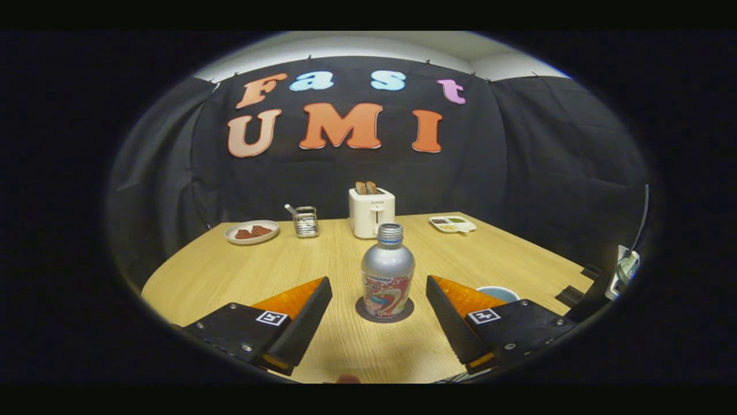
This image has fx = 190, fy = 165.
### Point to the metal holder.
(305, 221)

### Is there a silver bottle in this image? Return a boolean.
true

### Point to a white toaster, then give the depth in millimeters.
(371, 211), 524 mm

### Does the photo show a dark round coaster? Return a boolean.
true

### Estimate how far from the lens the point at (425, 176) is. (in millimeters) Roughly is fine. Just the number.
803

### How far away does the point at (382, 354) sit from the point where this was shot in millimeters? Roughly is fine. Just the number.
169

